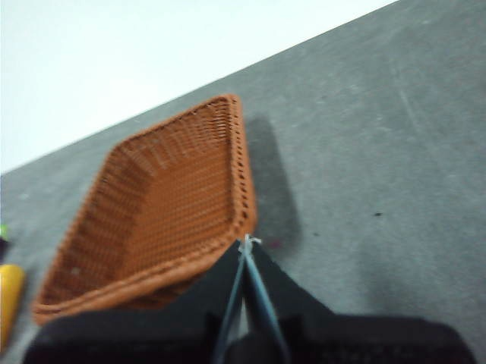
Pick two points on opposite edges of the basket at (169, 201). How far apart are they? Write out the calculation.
True span ≈ 24.1 cm
Opposite edges: (34, 319), (244, 135)
Span in the image = √((244 − 34)² + (319 − 135)²) = 279 px
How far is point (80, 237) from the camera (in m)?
0.34
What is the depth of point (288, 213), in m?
0.32
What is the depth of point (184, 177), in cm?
44.5
